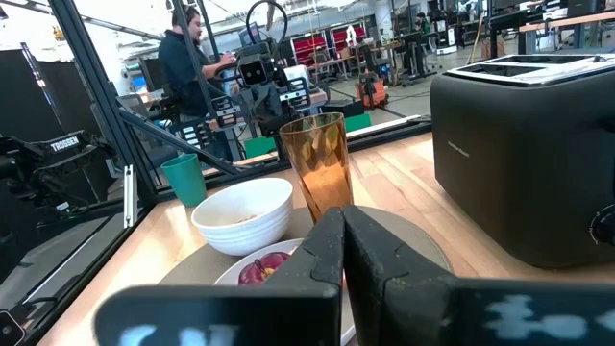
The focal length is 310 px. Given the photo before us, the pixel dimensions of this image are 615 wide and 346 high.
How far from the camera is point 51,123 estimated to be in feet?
10.048

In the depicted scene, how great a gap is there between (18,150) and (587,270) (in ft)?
3.212

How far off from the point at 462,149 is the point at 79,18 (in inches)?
31.08

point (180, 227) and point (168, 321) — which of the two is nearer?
point (168, 321)

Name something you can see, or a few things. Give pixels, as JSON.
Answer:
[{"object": "person", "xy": [187, 58]}]

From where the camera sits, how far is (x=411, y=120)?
2.798ft

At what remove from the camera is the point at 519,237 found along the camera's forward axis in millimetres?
296

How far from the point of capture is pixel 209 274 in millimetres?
424

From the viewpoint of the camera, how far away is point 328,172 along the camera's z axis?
1.255ft

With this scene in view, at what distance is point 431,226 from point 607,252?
0.166 m

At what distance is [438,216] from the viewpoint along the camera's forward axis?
0.421 meters

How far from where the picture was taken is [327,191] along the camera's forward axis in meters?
0.390

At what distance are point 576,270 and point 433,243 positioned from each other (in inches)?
5.03

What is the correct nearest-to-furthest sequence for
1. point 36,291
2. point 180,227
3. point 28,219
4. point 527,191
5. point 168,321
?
point 168,321
point 527,191
point 36,291
point 180,227
point 28,219

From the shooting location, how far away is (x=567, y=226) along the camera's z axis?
268mm

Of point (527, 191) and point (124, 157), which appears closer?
point (527, 191)

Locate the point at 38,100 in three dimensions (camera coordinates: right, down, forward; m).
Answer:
(-2.593, -0.714, 3.001)

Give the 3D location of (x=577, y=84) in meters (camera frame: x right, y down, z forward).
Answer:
(0.209, -0.069, 0.238)
